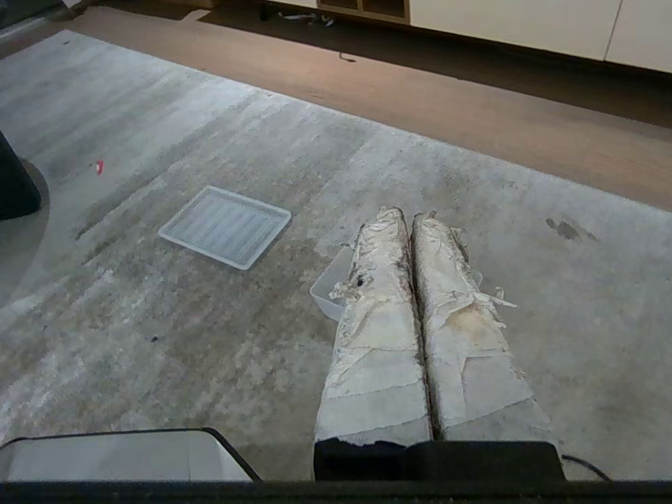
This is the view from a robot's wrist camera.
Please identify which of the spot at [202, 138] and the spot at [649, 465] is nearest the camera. the spot at [649, 465]
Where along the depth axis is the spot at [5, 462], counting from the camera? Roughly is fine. about 523 millimetres
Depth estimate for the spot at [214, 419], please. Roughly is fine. about 777 millimetres
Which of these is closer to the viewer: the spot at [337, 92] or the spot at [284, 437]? the spot at [284, 437]
